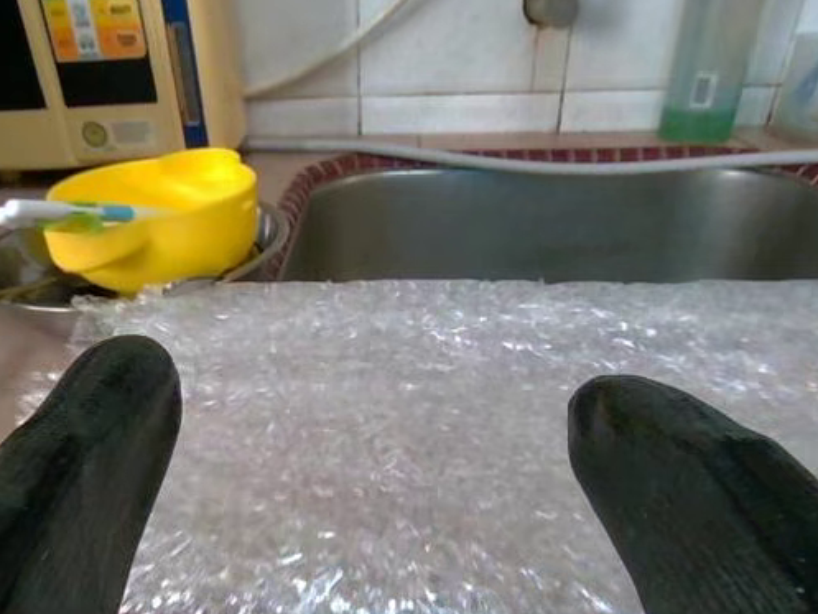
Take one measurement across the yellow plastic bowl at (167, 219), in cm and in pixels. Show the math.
Actual size ≈ 10.6 cm
Opposite edges: (48, 244), (256, 202)
Apparent size = √((256 − 48)² + (244 − 202)²) = 212 px
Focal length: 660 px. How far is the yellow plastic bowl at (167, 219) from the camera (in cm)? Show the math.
Distance from the camera = focal length × actual size ÷ apparent size = 660 × 10.6 ÷ 212 = 33.0 cm
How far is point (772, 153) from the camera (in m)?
0.526
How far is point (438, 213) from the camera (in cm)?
60.4
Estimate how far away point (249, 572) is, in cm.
18.0
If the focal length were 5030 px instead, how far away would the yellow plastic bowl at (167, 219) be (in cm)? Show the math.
Distance from the camera = focal length × actual size ÷ apparent size = 5030 × 10.6 ÷ 212 = 251.5 cm
